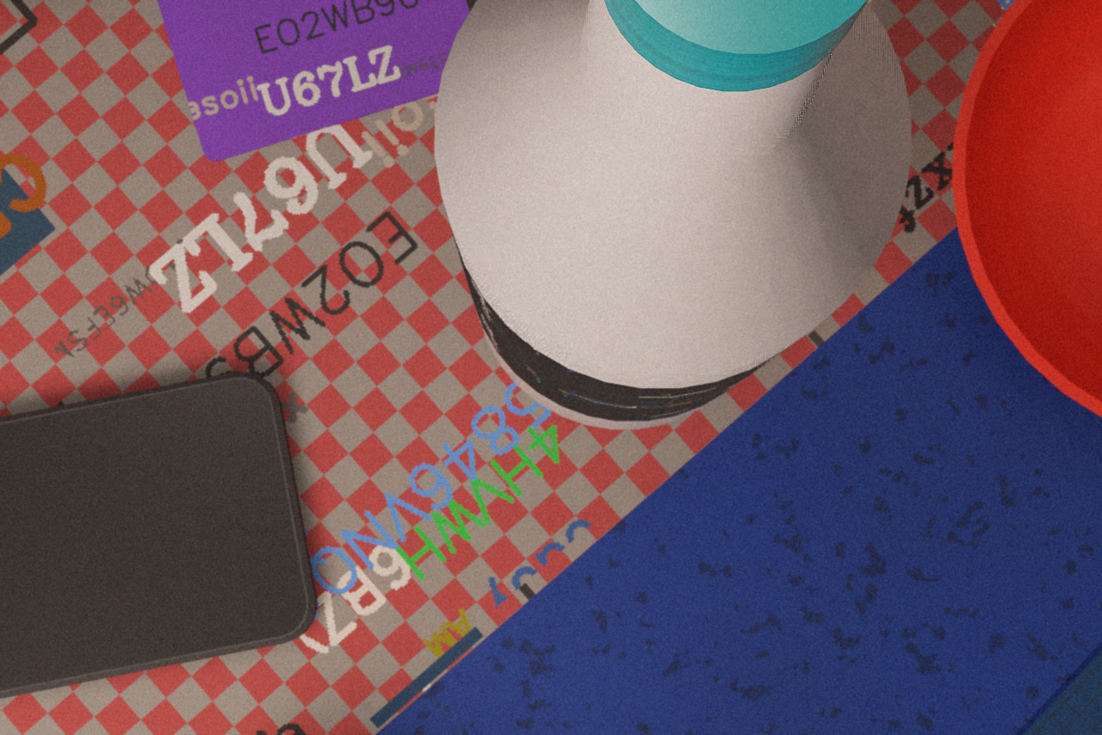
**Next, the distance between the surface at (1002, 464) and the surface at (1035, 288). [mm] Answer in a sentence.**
That's roughly 45 mm.

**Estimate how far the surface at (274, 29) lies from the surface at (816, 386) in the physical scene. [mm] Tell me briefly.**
Around 165 mm, point to point.

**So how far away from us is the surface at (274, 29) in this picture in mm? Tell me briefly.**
Looks like 500 mm.

